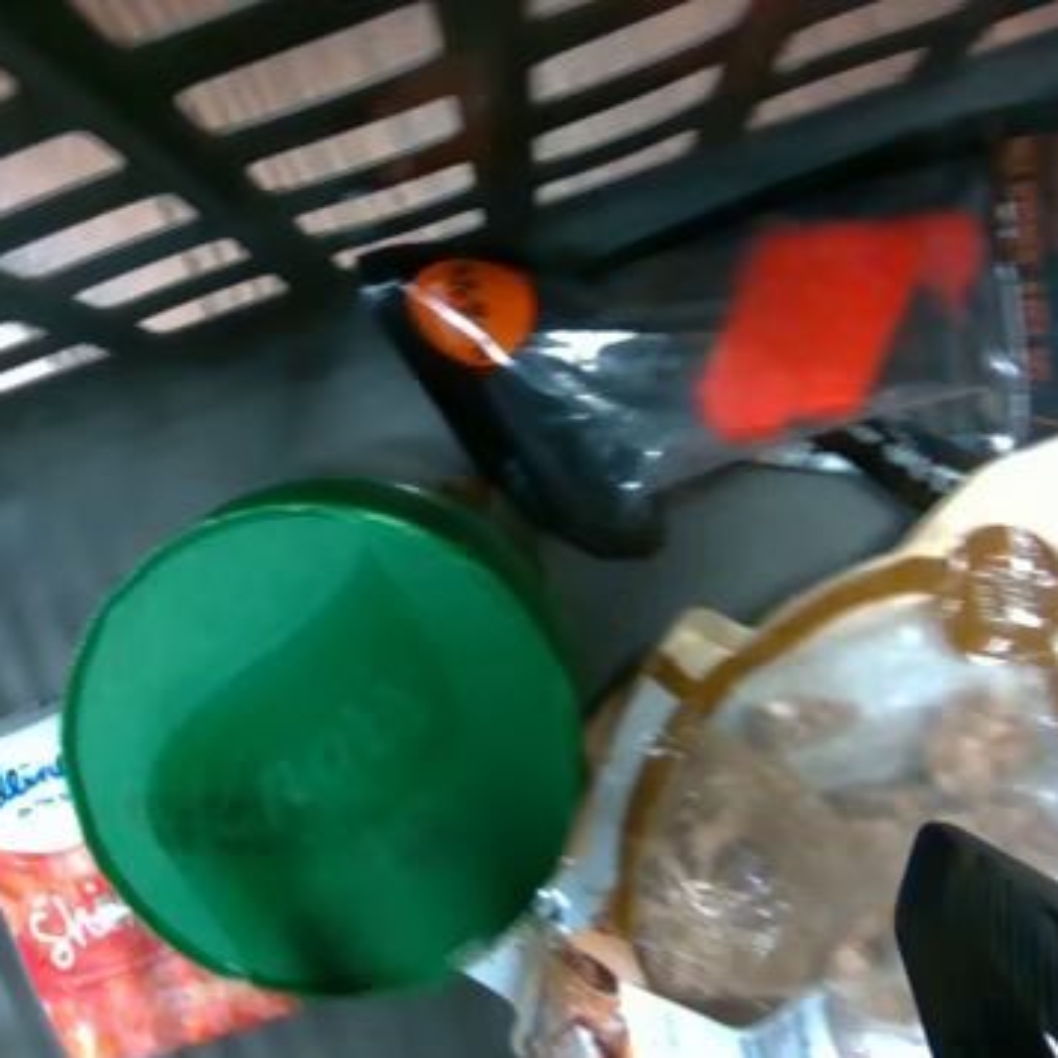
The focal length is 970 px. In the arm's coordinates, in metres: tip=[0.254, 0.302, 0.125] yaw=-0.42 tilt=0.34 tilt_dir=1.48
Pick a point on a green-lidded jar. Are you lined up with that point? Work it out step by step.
Green-lidded jar: at (322, 759)
Going straight down, the gripper lands at: (433, 792)
Offset right in the image ≈ -0.014 m
Offset up in the image ≈ 0.004 m
Image right, in the arm's axes = (cos(yaw), sin(yaw)) = (cos(-0.42), sin(-0.42)) = (0.913, -0.408)
Image up, in the arm's axes = (-sin(yaw), cos(yaw)) = (0.408, 0.913)
Move = offset right × image right + offset up × image up = -0.014 × (0.913, -0.408) + 0.004 × (0.408, 0.913) = (-0.011, 0.009) m
New position = tip + move = (0.254, 0.302) + (-0.011, 0.009) = (0.243, 0.311) m
Distance to move = √((-0.011)² + 0.009²) = 0.014 m
Lined up (within 0.02 m)? 0.014 < 0.02, so yes
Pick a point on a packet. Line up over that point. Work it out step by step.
Packet: at (806, 316)
Going straight down, the gripper lands at: (433, 792)
Offset right in the image ≈ 0.056 m
Offset up in the image ≈ 0.062 m
Image right, in the arm's axes = (cos(yaw), sin(yaw)) = (cos(-0.42), sin(-0.42)) = (0.913, -0.408)
Image up, in the arm's axes = (-sin(yaw), cos(yaw)) = (0.408, 0.913)
Move = offset right × image right + offset up × image up = 0.056 × (0.913, -0.408) + 0.062 × (0.408, 0.913) = (0.076, 0.034) m
New position = tip + move = (0.254, 0.302) + (0.076, 0.034) = (0.330, 0.336) m
Distance to move = √(0.076² + 0.034²) = 0.083 m
Lined up before moving (within 0.02 m)? 0.083 ≥ 0.02, so no
